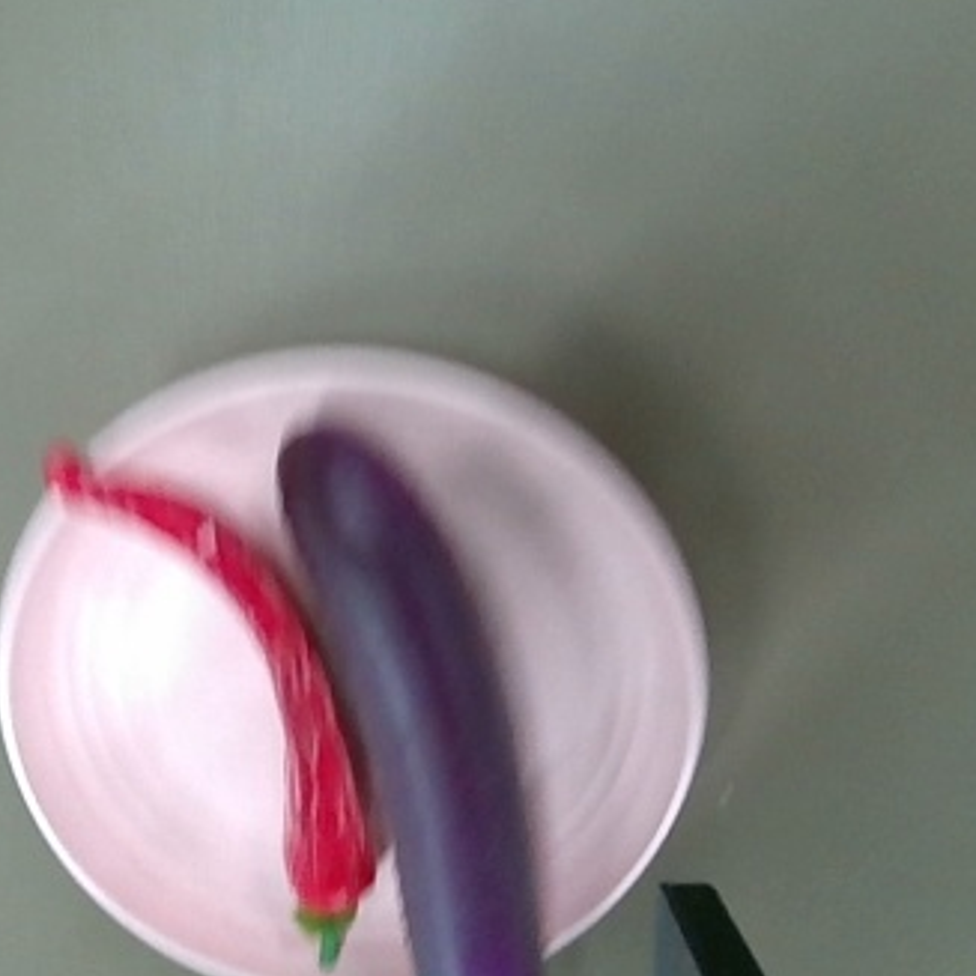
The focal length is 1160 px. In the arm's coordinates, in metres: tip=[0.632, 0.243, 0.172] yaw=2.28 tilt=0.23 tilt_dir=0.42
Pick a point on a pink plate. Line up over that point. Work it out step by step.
Pink plate: at (129, 756)
Spot straight below the gripper: (386, 539)
Offset right in the picture: about -0.081 m
Offset up in the picture: about -0.078 m
Picture right, in the arm's axes = (cos(yaw), sin(yaw)) = (cos(2.28), sin(2.28)) = (-0.651, 0.759)
Picture up, in the arm's axes = (-sin(yaw), cos(yaw)) = (-0.759, -0.651)
Move = offset right * picture right + offset up * picture up = -0.081 * (-0.651, 0.759) + (-0.078) * (-0.759, -0.651) = (0.112, -0.011) m
Goal = tip + move = (0.632, 0.243) + (0.112, -0.011) = (0.744, 0.232) m
Length of the move = sqrt(0.112^2 + (-0.011)^2) = 0.113 m
Lined up already (within 0.02 m)? 0.113 >= 0.02, so no
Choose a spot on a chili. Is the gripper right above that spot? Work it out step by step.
Chili: at (314, 744)
Spot straight below the gripper: (386, 539)
Offset right in the picture: about -0.022 m
Offset up in the picture: about -0.061 m
Picture right, in the arm's axes = (cos(yaw), sin(yaw)) = (cos(2.28), sin(2.28)) = (-0.651, 0.759)
Picture up, in the arm's axes = (-sin(yaw), cos(yaw)) = (-0.759, -0.651)
Move = offset right * picture right + offset up * picture up = -0.022 * (-0.651, 0.759) + (-0.061) * (-0.759, -0.651) = (0.061, 0.023) m
Goal = tip + move = (0.632, 0.243) + (0.061, 0.023) = (0.693, 0.266) m
Length of the move = sqrt(0.061^2 + 0.023^2) = 0.065 m
Lined up (within 0.02 m)? 0.065 >= 0.02, so no
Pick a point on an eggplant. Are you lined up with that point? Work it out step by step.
Eggplant: at (428, 756)
Spot straight below the gripper: (386, 539)
Offset right in the picture: about 0.011 m
Offset up in the picture: about -0.058 m
Picture right, in the arm's axes = (cos(yaw), sin(yaw)) = (cos(2.28), sin(2.28)) = (-0.651, 0.759)
Picture up, in the arm's axes = (-sin(yaw), cos(yaw)) = (-0.759, -0.651)
Move = offset right * picture right + offset up * picture up = 0.011 * (-0.651, 0.759) + (-0.058) * (-0.759, -0.651) = (0.037, 0.046) m
Goal = tip + move = (0.632, 0.243) + (0.037, 0.046) = (0.669, 0.289) m
Length of the move = sqrt(0.037^2 + 0.046^2) = 0.059 m
Lined up (within 0.02 m)? 0.059 >= 0.02, so no
